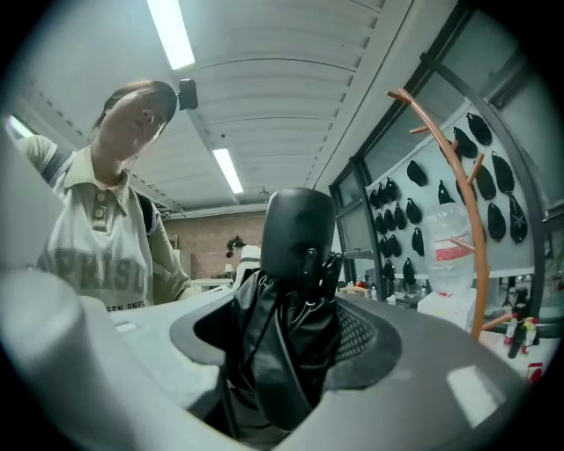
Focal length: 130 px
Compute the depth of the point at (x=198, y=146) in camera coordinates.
Roughly 1.48 m.
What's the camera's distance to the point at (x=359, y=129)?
1.31 m, roughly.
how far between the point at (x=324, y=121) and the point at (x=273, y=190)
About 2.03 m, straight-line.
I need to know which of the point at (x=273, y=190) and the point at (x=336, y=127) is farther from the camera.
The farther one is the point at (x=273, y=190).
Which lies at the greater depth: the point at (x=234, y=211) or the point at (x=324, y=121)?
The point at (x=234, y=211) is deeper.
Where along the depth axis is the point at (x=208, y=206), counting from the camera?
Roughly 3.45 m.
